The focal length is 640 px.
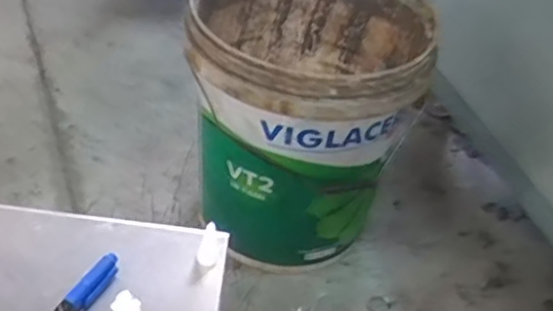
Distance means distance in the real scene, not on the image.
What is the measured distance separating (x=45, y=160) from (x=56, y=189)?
69 millimetres

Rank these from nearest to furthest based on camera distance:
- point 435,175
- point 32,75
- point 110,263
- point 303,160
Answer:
point 110,263
point 303,160
point 435,175
point 32,75

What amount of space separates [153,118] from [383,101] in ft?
1.831

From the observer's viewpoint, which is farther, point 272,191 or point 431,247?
point 431,247

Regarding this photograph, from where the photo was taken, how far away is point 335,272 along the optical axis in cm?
92.3

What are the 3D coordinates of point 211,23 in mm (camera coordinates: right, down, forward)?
(-90, -181, 881)

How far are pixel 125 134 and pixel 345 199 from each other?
0.475m

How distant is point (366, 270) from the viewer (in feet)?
3.082

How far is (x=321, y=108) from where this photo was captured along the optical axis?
678mm

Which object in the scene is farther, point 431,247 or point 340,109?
point 431,247

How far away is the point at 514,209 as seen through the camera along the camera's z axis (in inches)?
41.35

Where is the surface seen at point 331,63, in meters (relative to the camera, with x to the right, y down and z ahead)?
(0.084, -0.141, 0.983)

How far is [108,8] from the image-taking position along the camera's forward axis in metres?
1.414

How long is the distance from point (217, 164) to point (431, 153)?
1.513ft

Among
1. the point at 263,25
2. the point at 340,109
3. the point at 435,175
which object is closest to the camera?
the point at 340,109

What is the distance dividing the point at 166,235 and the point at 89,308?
0.270ft

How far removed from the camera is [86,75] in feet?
4.073

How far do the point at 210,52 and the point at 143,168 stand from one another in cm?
40.5

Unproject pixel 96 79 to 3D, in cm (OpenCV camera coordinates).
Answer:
(-34.8, -14.6, 123.1)

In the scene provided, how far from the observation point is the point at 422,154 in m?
1.105

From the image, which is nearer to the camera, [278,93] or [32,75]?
[278,93]

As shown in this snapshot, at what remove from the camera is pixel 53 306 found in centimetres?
41.2

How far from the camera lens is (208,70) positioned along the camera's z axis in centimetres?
72.0
